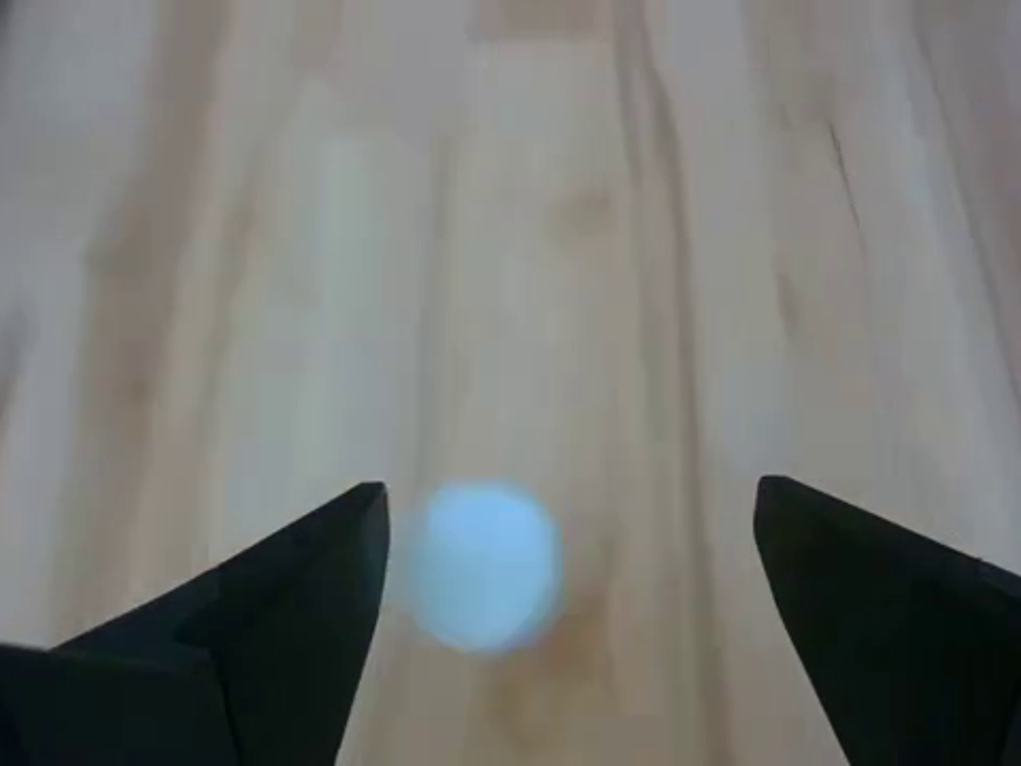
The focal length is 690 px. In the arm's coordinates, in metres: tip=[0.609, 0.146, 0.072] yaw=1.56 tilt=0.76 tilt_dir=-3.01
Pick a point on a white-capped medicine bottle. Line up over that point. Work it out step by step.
White-capped medicine bottle: at (481, 564)
Where the gripper would land: (582, 569)
Error right in the image ≈ -0.014 m
Error up in the image ≈ -0.008 m
Image right, in the arm's axes = (cos(yaw), sin(yaw)) = (cos(1.56), sin(1.56)) = (0.011, 1.000)
Image up, in the arm's axes = (-sin(yaw), cos(yaw)) = (-1.000, 0.011)
Move = error right × image right + error up × image up = -0.014 × (0.011, 1.000) + (-0.008) × (-1.000, 0.011) = (0.008, -0.014) m
Target = tip + move = (0.609, 0.146) + (0.008, -0.014) = (0.617, 0.132) m
Length of the move = √(0.008² + (-0.014)²) = 0.016 m
Lined up already (within 0.02 m)? 0.016 < 0.02, so yes
